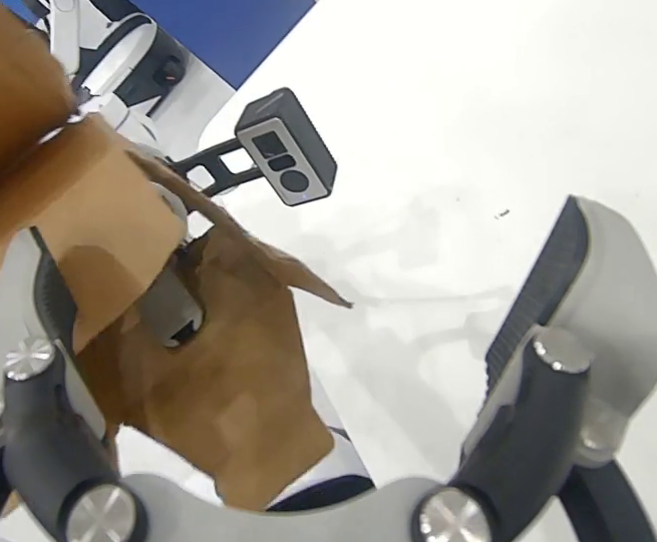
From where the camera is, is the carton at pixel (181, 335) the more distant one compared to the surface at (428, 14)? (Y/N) N
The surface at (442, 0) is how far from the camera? 536 mm
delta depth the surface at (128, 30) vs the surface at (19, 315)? 2424 mm
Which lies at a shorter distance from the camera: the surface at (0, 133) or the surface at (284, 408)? the surface at (0, 133)
